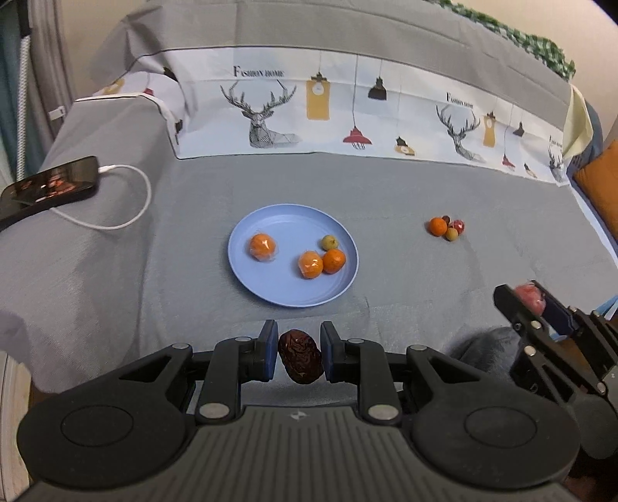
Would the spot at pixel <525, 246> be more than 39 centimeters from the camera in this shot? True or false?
True.
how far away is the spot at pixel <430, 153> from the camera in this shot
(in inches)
28.1 inches or so.
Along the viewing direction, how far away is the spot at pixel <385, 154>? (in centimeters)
About 68.0 centimeters from the camera.
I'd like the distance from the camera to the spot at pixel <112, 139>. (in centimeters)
Somewhere near 34.0 centimeters.
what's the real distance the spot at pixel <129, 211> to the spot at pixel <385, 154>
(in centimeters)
About 60.0 centimeters, straight-line.
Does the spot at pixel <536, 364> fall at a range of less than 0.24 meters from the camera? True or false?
True.
